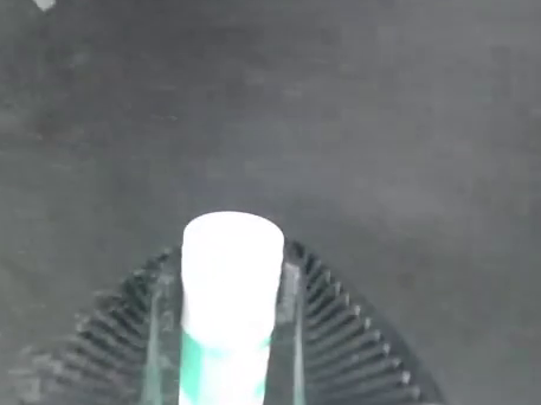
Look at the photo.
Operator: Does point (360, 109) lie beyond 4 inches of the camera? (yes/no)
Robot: yes
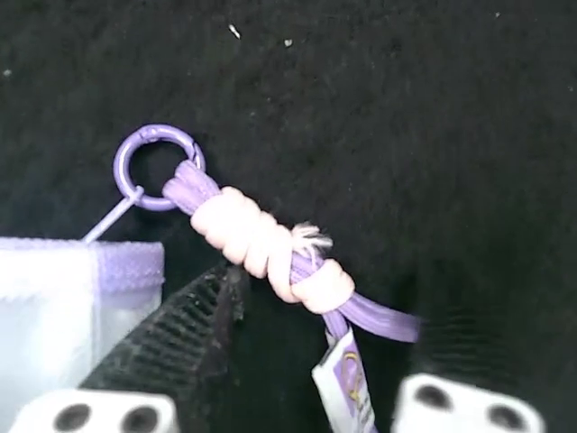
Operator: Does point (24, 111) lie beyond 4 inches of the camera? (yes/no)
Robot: yes
